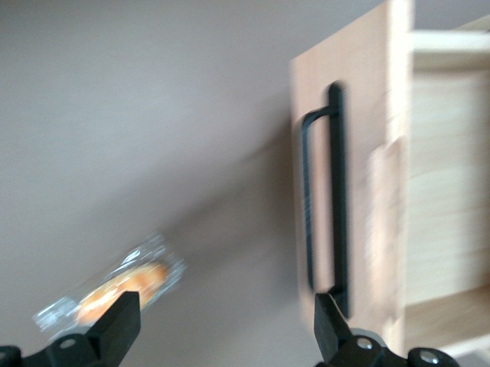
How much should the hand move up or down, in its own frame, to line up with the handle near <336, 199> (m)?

up 0.026 m

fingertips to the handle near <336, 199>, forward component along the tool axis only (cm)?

9.9 cm

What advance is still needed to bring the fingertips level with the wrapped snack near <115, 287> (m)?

0.246 m

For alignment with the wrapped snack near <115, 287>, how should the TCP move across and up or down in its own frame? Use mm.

left 177 mm, down 134 mm

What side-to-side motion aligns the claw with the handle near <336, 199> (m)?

right 0.090 m

